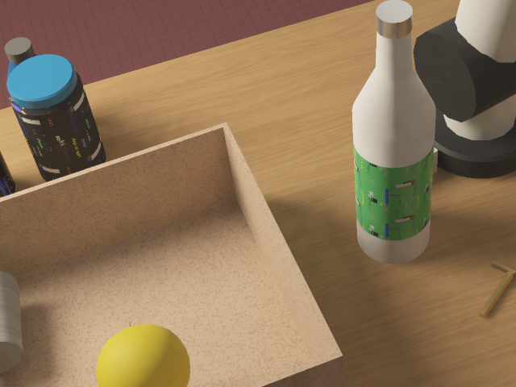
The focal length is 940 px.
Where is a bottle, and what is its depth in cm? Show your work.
Pixel: (393, 146)
Opposite edges: (353, 131), (434, 131)
Apparent size = 434 - 353 = 81 px
Physical size ≈ 7.3 cm
Distance = focal length * physical size / apparent size = 940 * 7.3 / 81 = 84.7 cm
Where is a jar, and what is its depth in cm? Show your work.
Pixel: (55, 116)
Opposite edges: (20, 126), (88, 103)
Apparent size = sqrt((88 - 20)^2 + (126 - 103)^2) = 72 px
Physical size ≈ 7.7 cm
Distance = focal length * physical size / apparent size = 940 * 7.7 / 72 = 100.5 cm
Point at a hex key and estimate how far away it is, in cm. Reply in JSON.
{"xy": [498, 289], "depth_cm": 93.7}
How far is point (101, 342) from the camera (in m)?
0.950
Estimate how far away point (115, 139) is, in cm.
114.0
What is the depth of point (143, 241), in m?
1.029
